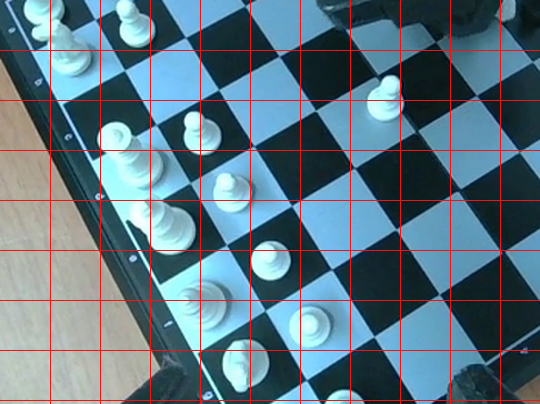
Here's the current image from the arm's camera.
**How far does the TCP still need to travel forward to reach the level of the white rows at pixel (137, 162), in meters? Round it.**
0.15 m.

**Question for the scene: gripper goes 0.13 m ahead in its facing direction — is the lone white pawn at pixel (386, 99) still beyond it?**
Yep.

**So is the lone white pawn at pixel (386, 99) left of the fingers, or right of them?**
Right.

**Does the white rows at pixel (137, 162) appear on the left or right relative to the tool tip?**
Left.

